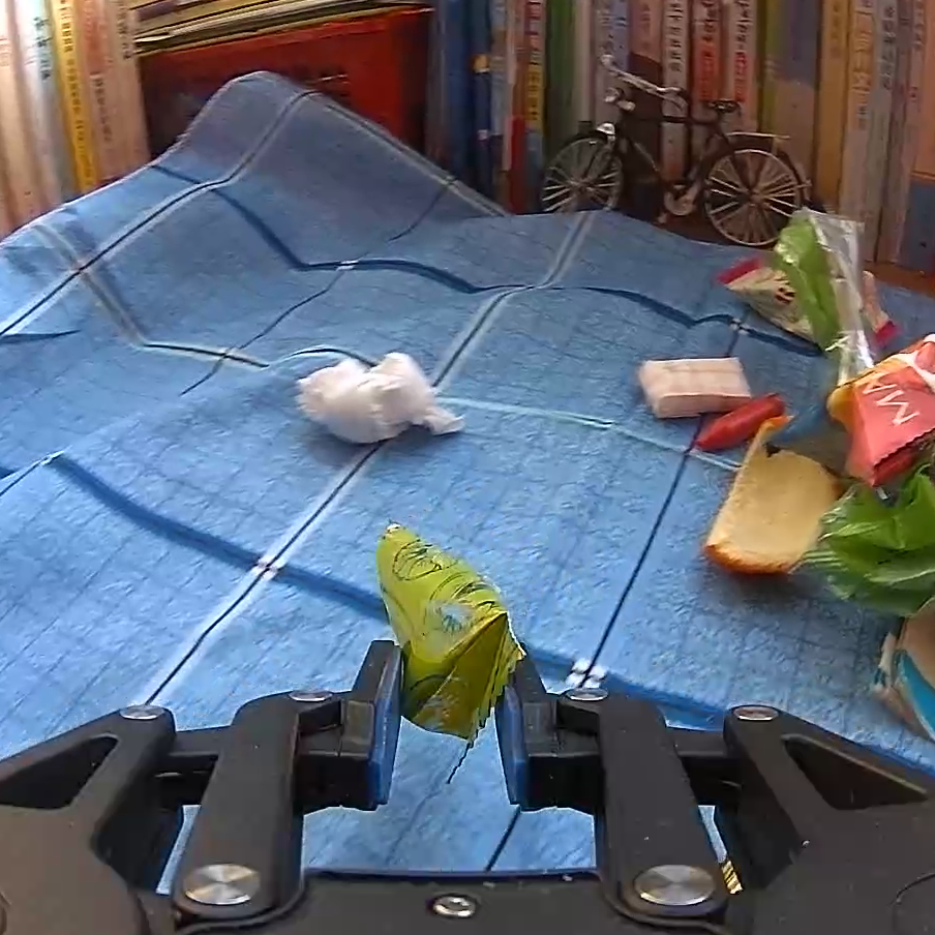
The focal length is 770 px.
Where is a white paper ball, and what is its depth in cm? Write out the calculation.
Location: (371, 397)
Edge pixels: (298, 408), (437, 390)
Span in the image = √((437 - 298)² + (408 - 390)²) = 140 px
True span ≈ 5.3 cm
Depth = focal length × true span / span in the image = 770 × 5.3 / 140 = 29.1 cm
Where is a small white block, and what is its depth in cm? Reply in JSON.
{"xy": [694, 384], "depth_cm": 28.4}
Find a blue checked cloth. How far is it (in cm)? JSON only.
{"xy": [66, 526], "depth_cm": 25.0}
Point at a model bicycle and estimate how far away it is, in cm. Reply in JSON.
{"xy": [671, 154], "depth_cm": 44.2}
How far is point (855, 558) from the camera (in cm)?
18.2
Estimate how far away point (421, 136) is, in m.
0.477
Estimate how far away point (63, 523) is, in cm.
25.1
